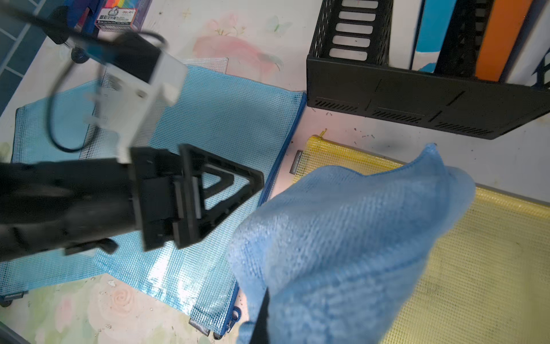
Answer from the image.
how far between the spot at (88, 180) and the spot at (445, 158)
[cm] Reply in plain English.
The direct distance between the spot at (88, 180) and the spot at (445, 158) works out to 38 centimeters.

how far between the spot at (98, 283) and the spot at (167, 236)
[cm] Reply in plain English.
The direct distance between the spot at (98, 283) and the spot at (167, 236) works out to 29 centimeters.

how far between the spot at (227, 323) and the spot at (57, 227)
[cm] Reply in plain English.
The direct distance between the spot at (227, 323) and the spot at (57, 227) works out to 23 centimeters.

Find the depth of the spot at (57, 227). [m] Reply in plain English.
From the viewpoint of this photo, the spot at (57, 227) is 0.11 meters away.

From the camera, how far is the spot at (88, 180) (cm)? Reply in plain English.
In camera coordinates, the spot at (88, 180) has a depth of 11 centimeters.

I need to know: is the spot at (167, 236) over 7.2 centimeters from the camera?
Yes

